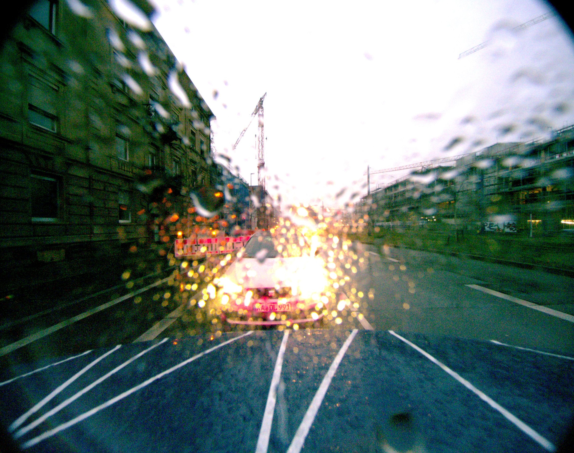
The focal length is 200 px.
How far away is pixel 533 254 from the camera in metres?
10.2

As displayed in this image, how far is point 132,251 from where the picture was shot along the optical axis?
472 inches

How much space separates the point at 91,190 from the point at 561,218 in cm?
5899

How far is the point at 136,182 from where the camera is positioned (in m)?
12.2

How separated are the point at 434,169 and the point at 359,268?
74757mm

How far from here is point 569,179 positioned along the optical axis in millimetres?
33418

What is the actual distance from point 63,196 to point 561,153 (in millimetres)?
68606

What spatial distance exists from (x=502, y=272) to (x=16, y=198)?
53.8 ft

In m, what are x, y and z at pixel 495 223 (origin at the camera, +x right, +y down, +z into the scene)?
(42.53, -1.09, 41.34)

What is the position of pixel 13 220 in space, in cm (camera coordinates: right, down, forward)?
(-941, -27, 691)

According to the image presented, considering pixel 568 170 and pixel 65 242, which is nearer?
pixel 65 242

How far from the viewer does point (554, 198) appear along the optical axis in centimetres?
3540

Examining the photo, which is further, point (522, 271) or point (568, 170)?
point (568, 170)

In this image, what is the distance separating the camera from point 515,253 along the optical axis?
35.4 ft

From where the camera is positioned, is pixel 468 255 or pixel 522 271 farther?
pixel 468 255

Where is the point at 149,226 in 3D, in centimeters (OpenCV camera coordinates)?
(-997, -17, 1452)

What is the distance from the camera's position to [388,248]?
12839 millimetres

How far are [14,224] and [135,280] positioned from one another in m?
4.73

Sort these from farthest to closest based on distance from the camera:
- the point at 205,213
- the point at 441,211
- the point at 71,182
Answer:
1. the point at 441,211
2. the point at 205,213
3. the point at 71,182

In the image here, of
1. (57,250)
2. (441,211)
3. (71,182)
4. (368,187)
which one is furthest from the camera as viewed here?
(441,211)

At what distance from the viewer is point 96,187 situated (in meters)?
9.79

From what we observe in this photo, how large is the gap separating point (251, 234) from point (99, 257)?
9.93 metres

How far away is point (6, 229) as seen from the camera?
6.76 meters
